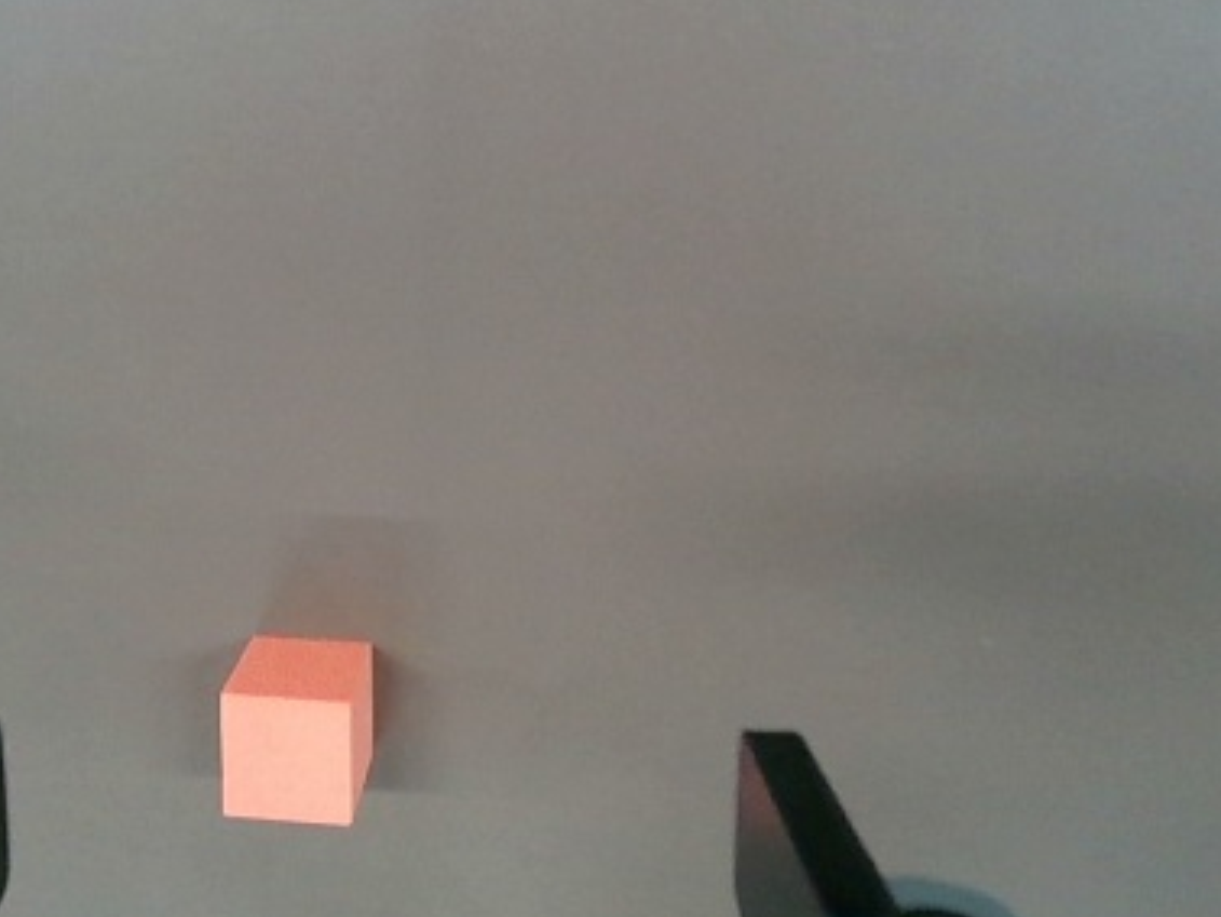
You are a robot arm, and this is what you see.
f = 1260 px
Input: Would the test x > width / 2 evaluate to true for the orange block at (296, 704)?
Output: no
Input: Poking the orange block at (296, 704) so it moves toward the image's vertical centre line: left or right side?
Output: left
